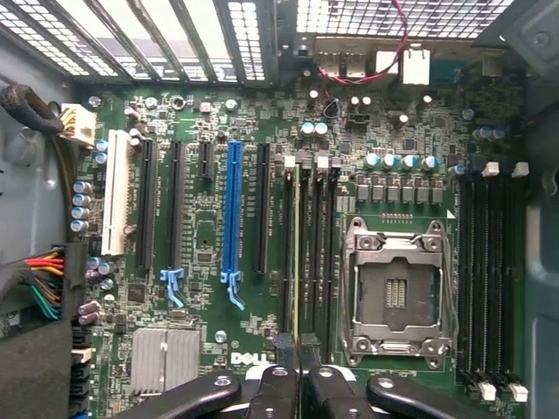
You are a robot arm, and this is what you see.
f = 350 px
Is the bare CPU socket at pixel [397, 289] more distant from the camera than 10 cm?
Answer: yes
Estimate, in the real 3D scene, the distance from the bare CPU socket at pixel [397, 289] to the point at [175, 328]. (Unit: cm)
Answer: A string stretched from the bare CPU socket at pixel [397, 289] to the point at [175, 328] would measure 15.9 cm.
how far away is the motherboard at pixel [410, 148] from the camera in this shot
(Unit: cm)
Answer: Seen from the camera, the motherboard at pixel [410, 148] lies at a depth of 24.6 cm.
Is distance camera to the ribbed silver heatsink at pixel [167, 358] smaller than 31 cm?
Answer: yes
If I'm looking through this camera, how far away is the point at [369, 147]? (Unit: cm)
Answer: The camera sees the point at [369, 147] at a depth of 24.7 cm.
Say the depth of the point at [31, 201]. (Unit: cm)
Answer: The point at [31, 201] appears at a camera distance of 21.7 cm.
In this picture, how far from the camera is the point at [438, 271]? (Unit: cm)
Answer: From the lens, the point at [438, 271] is about 24.0 cm away.
I want to know how far the point at [102, 147] is from the camera. (Unit: cm)
Answer: From the look of it, the point at [102, 147] is 24.2 cm from the camera.
